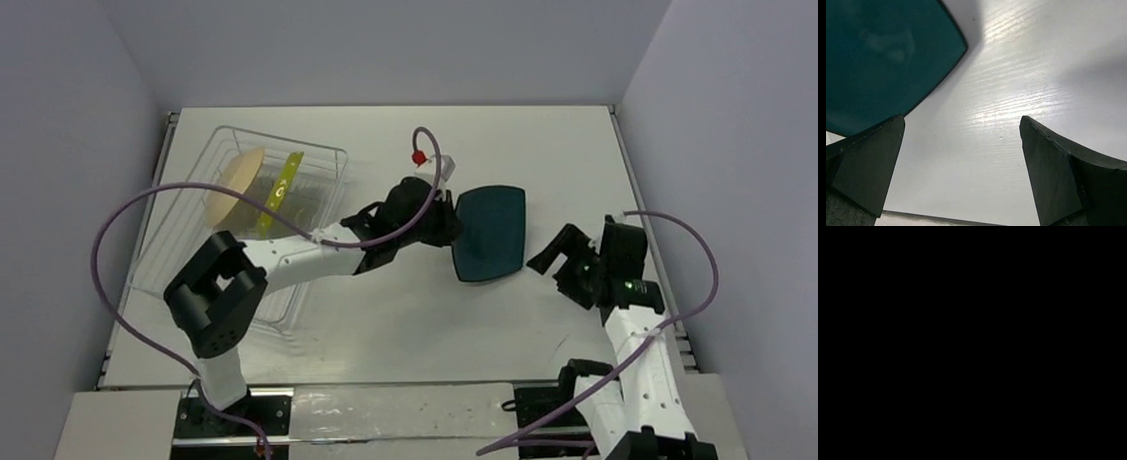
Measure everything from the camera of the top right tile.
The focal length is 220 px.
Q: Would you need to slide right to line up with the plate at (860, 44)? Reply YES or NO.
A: NO
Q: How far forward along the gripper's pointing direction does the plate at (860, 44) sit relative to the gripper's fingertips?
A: Looking down the gripper's axis, the fingertips are behind the plate at (860, 44) by 7.7 centimetres.
